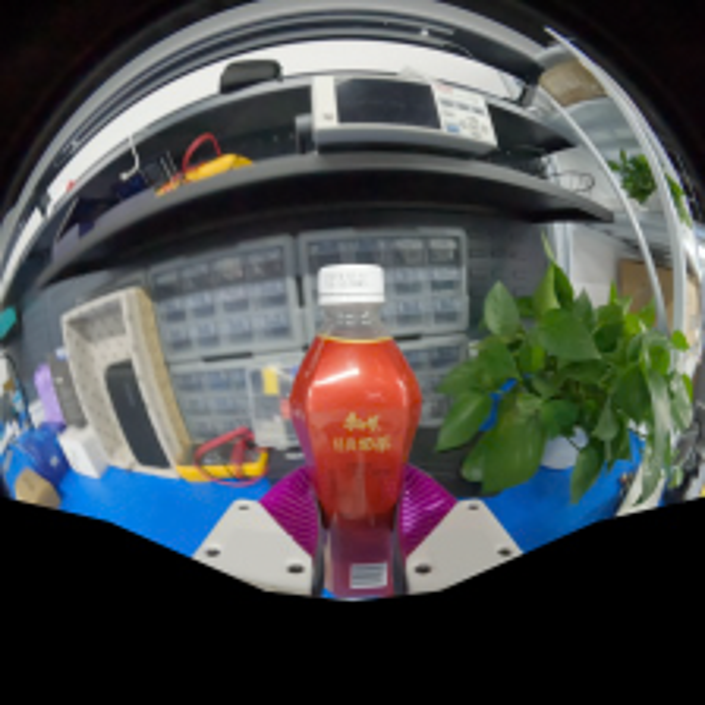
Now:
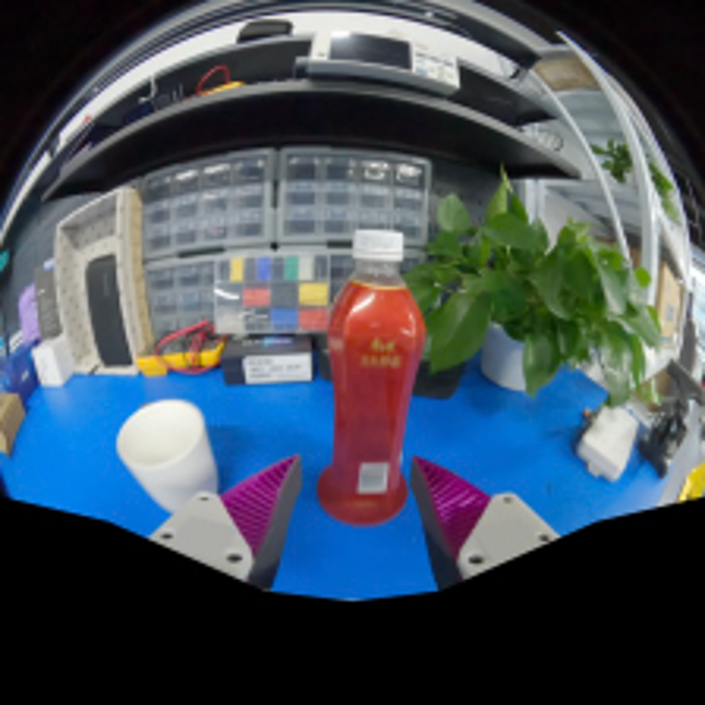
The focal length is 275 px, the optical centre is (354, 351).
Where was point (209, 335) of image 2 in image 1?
[249, 443]
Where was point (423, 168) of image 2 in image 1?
[458, 240]
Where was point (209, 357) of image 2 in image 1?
[252, 469]
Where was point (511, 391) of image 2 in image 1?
[555, 471]
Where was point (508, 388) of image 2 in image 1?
[553, 468]
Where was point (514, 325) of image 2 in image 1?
[563, 425]
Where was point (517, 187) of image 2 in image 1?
[546, 229]
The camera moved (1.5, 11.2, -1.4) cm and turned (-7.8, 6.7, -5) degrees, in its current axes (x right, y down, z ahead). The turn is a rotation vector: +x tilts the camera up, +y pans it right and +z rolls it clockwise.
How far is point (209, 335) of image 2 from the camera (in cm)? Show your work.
In image 1: (249, 443)
Lens distortion: too large to triangulate
Depth: about 44.2 cm
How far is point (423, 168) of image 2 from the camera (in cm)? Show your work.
In image 1: (458, 240)
Lens distortion: too large to triangulate
Depth: about 41.5 cm
